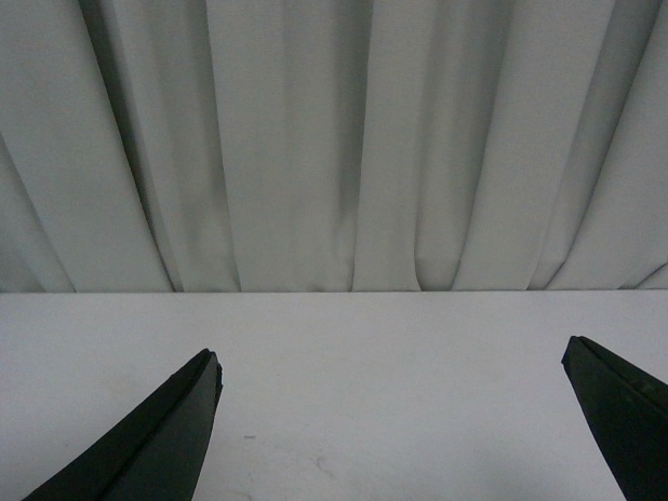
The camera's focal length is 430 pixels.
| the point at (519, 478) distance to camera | 35cm |
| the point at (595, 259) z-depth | 52cm |
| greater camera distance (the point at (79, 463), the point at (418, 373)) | the point at (418, 373) |
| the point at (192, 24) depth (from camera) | 39cm |
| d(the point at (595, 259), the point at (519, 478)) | 30cm |
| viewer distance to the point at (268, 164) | 45cm |
